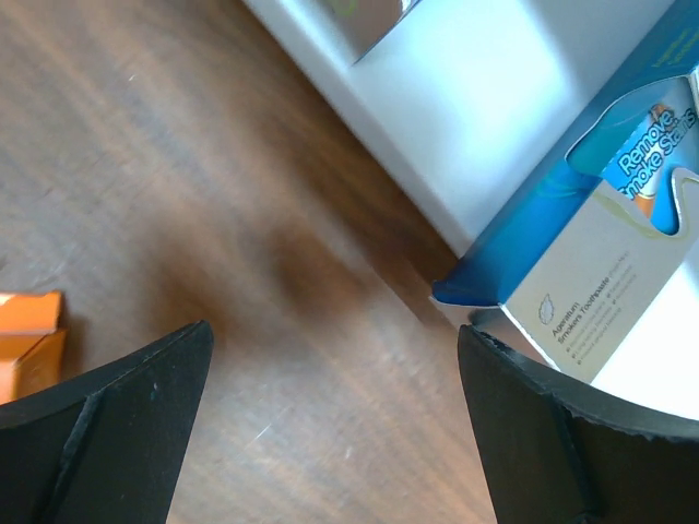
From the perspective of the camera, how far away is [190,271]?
0.525 ft

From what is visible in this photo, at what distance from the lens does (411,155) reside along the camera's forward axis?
15.3 cm

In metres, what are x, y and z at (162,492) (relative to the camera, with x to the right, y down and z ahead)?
(-0.051, 0.060, 0.111)

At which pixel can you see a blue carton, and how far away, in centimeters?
[590,218], 13.4 centimeters

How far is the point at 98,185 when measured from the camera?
0.147 meters

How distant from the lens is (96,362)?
0.505ft

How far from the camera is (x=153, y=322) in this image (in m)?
0.158

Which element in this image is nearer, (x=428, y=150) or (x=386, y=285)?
(x=428, y=150)

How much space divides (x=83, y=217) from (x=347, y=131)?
0.334 ft

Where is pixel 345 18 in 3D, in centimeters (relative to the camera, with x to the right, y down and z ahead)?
(-0.3, -7.3, 12.4)

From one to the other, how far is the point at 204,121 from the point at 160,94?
1.7 centimetres

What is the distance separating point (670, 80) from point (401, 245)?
110 millimetres

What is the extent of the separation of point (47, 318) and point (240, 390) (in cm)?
7.2

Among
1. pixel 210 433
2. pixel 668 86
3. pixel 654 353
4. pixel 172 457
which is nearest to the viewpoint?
pixel 172 457

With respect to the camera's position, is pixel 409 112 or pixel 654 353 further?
pixel 654 353

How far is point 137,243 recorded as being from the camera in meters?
0.153

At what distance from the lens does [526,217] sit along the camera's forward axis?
0.148 metres

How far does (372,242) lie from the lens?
18.1cm
